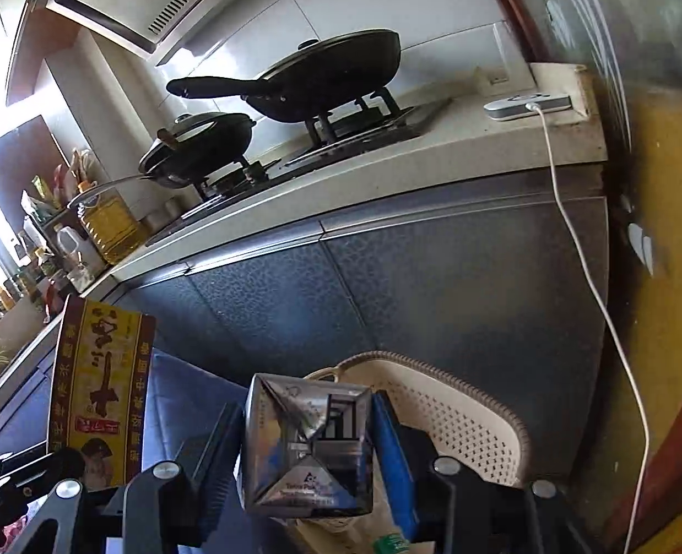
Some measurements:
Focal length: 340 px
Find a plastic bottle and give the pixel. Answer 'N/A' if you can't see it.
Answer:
(x=395, y=550)
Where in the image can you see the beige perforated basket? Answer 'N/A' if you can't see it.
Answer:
(x=463, y=423)
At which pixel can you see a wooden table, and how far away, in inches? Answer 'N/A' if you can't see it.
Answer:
N/A
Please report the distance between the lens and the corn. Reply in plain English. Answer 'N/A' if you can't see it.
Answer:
N/A
